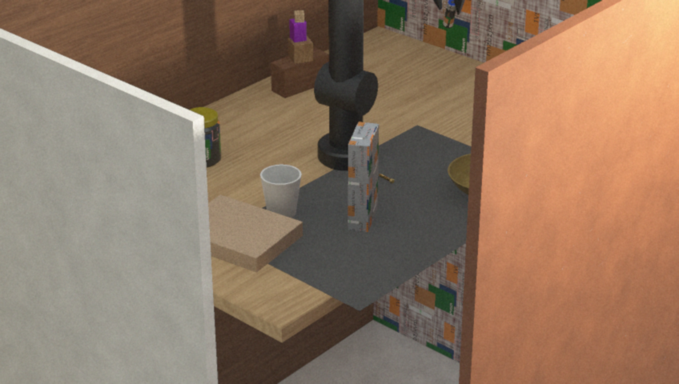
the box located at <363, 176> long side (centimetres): 19
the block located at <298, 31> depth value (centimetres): 293
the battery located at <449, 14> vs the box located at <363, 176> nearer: box
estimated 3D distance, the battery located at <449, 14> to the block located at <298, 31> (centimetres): 31
